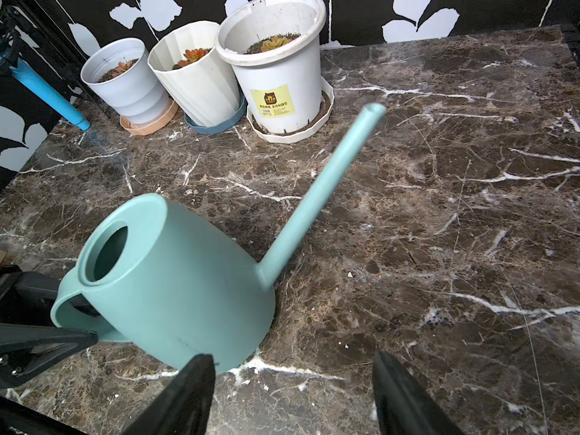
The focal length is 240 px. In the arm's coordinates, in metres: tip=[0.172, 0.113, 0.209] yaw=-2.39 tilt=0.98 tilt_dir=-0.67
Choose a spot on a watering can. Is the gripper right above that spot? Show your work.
Watering can: pixel (178, 290)
Where the gripper would land: (331, 366)
Gap right in the picture ≈ -0.104 m
Gap up in the picture ≈ 0.047 m
Picture right, in the arm's axes = (cos(yaw), sin(yaw)) = (cos(-2.39), sin(-2.39)) = (-0.731, -0.683)
Picture up, in the arm's axes = (-sin(yaw), cos(yaw)) = (0.683, -0.731)
Move = gap right * picture right + gap up * picture up = -0.104 * (-0.731, -0.683) + 0.047 * (0.683, -0.731) = (0.108, 0.037) m
New position = tip + move = (0.172, 0.113) + (0.108, 0.037) = (0.280, 0.150) m
Distance to move = sqrt(0.108^2 + 0.037^2) = 0.114 m
Lined up (within 0.02 m)? 0.114 >= 0.02, so no
